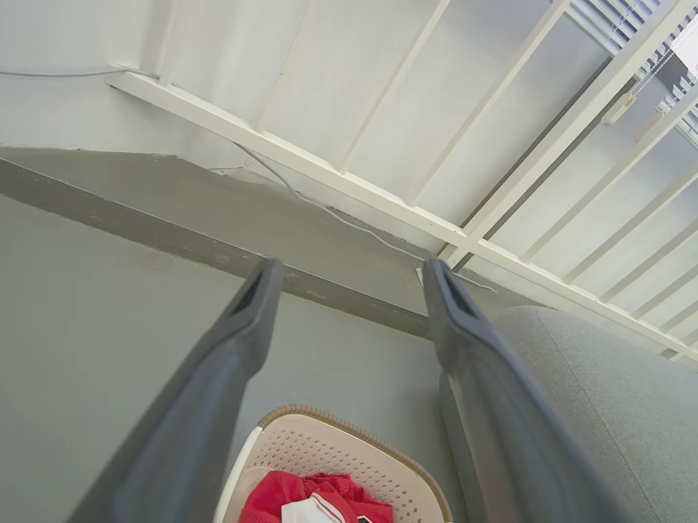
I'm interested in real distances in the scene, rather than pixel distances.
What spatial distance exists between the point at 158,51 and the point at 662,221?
136.2 centimetres

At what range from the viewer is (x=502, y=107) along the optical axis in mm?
957

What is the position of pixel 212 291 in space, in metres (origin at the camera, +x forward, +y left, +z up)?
(0.694, 0.269, -0.059)

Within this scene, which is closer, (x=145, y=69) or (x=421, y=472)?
(x=421, y=472)

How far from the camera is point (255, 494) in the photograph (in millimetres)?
449

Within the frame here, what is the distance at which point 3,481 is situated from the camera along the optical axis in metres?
0.359

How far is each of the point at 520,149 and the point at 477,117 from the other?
399mm

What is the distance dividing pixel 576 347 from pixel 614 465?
18.4 cm

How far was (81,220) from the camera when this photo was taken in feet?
2.086

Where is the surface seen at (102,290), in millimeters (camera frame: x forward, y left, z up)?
(575, 413, -48)

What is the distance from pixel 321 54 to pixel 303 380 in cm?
74.6

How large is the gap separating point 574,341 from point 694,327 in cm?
113.7

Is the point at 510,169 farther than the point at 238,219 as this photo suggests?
Yes

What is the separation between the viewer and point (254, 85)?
2.764 feet

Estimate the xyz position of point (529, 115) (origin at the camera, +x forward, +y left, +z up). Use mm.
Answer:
(979, -503, 407)

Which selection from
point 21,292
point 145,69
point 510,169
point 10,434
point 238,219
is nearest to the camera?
point 10,434

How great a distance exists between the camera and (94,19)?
522 mm

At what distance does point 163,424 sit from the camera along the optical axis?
0.060m

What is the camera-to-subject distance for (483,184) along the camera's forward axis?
1.104 meters

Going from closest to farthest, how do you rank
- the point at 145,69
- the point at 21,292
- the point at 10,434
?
the point at 10,434 → the point at 21,292 → the point at 145,69

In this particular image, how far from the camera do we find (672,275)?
1150 millimetres

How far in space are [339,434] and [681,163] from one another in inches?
44.25
